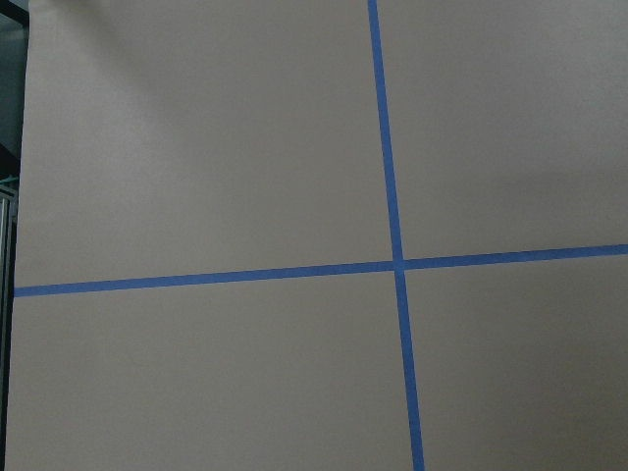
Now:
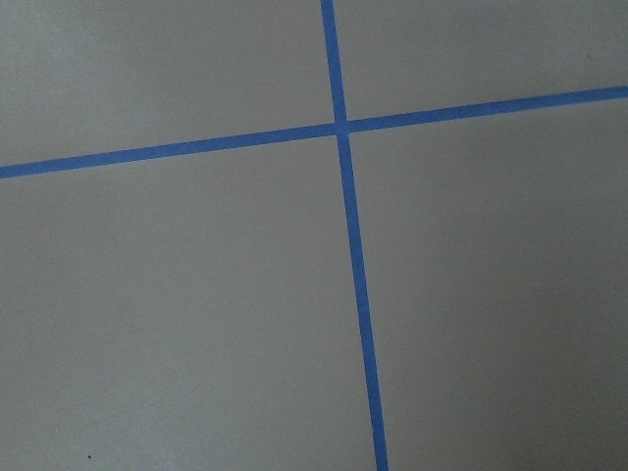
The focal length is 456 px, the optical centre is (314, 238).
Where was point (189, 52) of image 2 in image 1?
[277, 198]
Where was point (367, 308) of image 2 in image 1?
[418, 427]
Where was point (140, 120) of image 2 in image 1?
[232, 249]
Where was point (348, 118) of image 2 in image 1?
[404, 258]
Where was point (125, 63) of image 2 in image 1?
[225, 204]
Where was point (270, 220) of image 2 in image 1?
[334, 340]
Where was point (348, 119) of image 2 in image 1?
[404, 258]
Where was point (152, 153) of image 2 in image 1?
[239, 277]
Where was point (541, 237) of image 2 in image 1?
[575, 371]
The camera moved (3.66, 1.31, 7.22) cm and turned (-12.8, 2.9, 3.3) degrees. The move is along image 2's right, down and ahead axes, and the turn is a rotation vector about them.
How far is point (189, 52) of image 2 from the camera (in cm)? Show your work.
In image 1: (277, 198)
Lens distortion: small
Without the rotation = (277, 198) rotated by (12.8, -2.9, -3.3) degrees = (246, 94)
Shift in x = 246 - 189 = 57 px
Pixels from centre = 246 - 314 = -68 px
Depth = (focal length · move right - pixels from centre · move ahead) / shift = (456 · 3.66 - (-68) · 7.22) / 57 = (1668.96 - (-490.96)) / 57 = 2159.92 / 57 = 37.9 cm
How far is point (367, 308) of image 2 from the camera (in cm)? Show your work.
In image 1: (418, 427)
Lens distortion: small
Without the rotation = (418, 427) rotated by (12.8, -2.9, -3.3) degrees = (395, 310)
Shift in x = 395 - 367 = 28 px
Pixels from centre = 395 - 314 = 81 px
Depth = (focal length · move right - pixels from centre · move ahead) / shift = (456 · 3.66 - 81 · 7.22) / 28 = (1668.96 - 584.82) / 28 = 1084.14 / 28 = 38.7 cm
